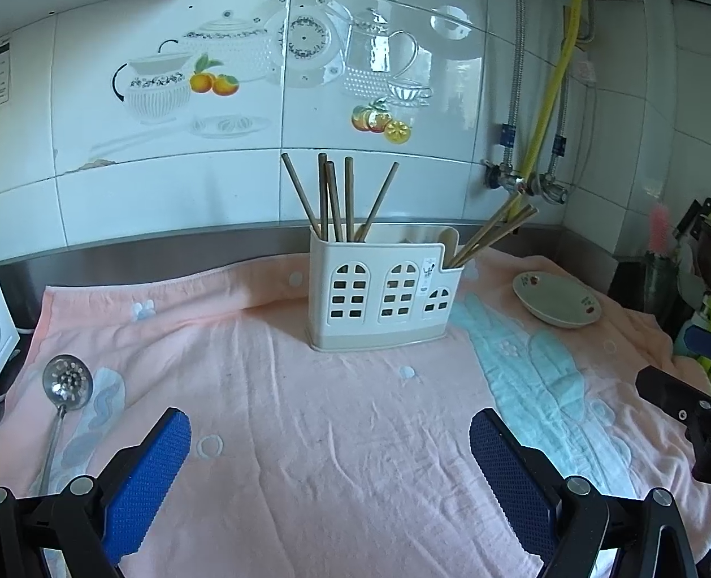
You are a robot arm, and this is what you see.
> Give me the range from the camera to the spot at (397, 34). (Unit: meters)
0.415 m
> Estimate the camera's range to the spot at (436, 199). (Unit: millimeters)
578 mm
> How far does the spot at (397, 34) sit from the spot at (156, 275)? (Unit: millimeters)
499 mm
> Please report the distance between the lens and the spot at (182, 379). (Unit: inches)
13.4 in
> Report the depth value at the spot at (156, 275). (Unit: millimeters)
431 mm
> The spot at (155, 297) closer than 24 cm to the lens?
No
